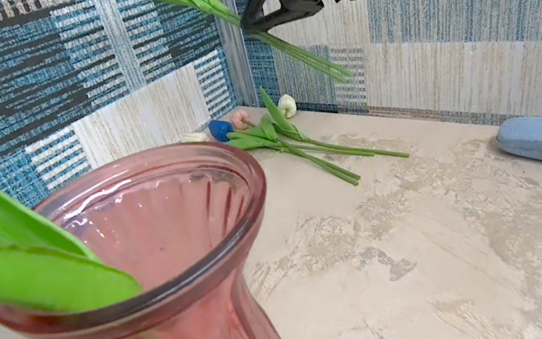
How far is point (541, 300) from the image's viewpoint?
322 millimetres

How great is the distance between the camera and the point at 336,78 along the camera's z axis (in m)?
0.778

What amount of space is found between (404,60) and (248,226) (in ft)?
2.054

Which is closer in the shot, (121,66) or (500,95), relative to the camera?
(500,95)

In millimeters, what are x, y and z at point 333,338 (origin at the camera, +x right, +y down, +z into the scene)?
(55, 138, 345)

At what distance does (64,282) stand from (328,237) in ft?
1.197

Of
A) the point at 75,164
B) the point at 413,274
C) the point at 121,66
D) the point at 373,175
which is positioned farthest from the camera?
the point at 121,66

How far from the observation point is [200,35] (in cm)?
81.7

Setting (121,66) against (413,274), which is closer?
(413,274)

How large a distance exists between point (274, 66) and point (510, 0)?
0.451 m

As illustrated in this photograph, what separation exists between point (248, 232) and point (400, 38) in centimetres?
62.1

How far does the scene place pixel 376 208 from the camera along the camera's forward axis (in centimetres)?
47.9

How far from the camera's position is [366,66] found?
72.9 cm

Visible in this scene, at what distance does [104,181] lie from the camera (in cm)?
19.5

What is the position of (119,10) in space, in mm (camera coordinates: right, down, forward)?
(-233, -233, 686)

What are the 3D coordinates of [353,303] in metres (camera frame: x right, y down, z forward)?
(0.078, 0.118, 0.371)

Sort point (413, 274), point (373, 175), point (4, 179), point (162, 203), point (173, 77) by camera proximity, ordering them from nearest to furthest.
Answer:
point (162, 203) < point (413, 274) < point (373, 175) < point (4, 179) < point (173, 77)

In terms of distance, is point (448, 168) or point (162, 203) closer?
point (162, 203)

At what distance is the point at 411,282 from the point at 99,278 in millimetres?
317

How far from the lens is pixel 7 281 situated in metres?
0.102

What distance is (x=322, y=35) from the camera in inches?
29.58

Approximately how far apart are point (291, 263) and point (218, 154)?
0.903 feet

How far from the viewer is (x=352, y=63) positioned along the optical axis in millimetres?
742
